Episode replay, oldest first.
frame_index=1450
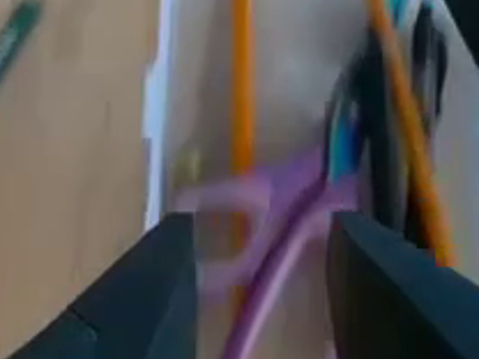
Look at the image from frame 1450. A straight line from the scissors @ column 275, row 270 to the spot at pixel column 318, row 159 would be 5 centimeters long.
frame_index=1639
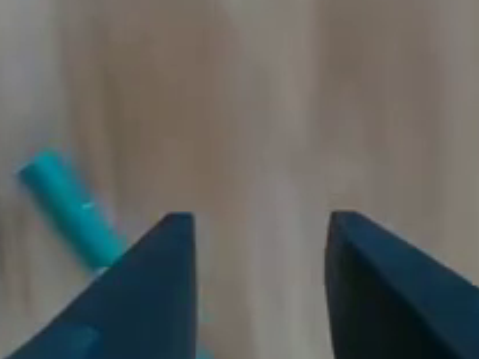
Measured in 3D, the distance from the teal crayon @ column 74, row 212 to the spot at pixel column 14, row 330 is 3 centimeters.
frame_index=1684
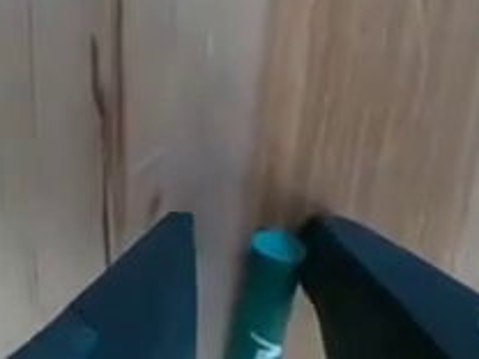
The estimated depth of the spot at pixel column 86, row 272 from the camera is 11 centimeters.
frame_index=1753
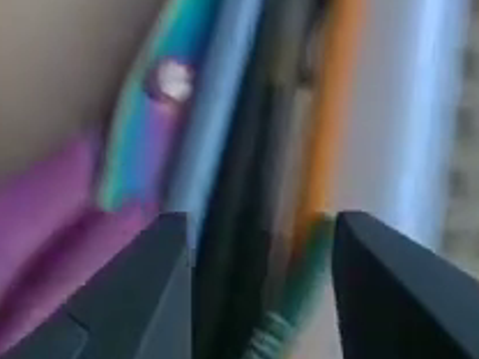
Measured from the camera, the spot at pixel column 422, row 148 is 16 centimeters away.
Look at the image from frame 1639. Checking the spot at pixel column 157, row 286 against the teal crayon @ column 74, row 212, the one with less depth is the spot at pixel column 157, row 286.
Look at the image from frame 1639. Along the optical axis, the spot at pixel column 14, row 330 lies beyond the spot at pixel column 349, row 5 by 3 centimeters.
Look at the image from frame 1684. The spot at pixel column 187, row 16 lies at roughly 9 centimeters from the camera.
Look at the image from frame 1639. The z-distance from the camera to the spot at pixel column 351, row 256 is 9 centimeters.
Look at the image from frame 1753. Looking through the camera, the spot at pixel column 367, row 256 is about 9 centimeters away.
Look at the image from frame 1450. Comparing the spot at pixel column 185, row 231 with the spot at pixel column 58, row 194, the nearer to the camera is the spot at pixel column 185, row 231.
